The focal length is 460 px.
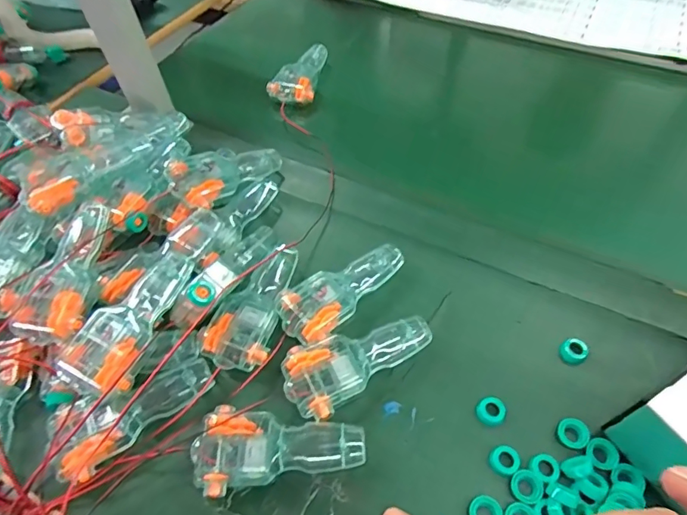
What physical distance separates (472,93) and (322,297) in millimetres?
1077

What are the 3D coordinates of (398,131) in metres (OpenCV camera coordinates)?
(0.149, -0.342, 1.253)

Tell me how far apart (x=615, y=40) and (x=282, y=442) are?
736 millimetres

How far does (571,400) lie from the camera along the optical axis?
373 mm

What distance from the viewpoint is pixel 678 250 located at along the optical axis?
1479 mm

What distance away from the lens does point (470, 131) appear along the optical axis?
1.357 m

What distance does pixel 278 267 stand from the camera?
0.439 m

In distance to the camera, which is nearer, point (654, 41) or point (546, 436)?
point (546, 436)

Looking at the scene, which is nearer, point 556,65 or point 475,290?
point 475,290

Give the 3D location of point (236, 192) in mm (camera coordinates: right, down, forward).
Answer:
(-111, -68, 483)

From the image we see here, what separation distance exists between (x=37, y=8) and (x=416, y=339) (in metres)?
0.796

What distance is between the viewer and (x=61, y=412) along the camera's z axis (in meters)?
0.353

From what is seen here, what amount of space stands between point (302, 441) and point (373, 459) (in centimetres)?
5.7

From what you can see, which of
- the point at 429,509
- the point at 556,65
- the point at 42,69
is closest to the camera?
the point at 429,509

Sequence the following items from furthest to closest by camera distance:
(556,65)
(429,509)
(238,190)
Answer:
(556,65)
(238,190)
(429,509)

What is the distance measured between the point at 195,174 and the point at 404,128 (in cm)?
87.3

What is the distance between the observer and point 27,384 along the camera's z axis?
1.250ft

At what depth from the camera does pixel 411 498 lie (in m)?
0.336

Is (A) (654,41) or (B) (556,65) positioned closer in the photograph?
(A) (654,41)

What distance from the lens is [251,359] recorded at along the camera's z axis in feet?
1.259

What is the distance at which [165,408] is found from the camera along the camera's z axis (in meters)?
0.366

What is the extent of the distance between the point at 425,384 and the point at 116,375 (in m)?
0.241

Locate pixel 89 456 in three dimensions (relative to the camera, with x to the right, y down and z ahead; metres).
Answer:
(-0.188, 0.147, 0.343)
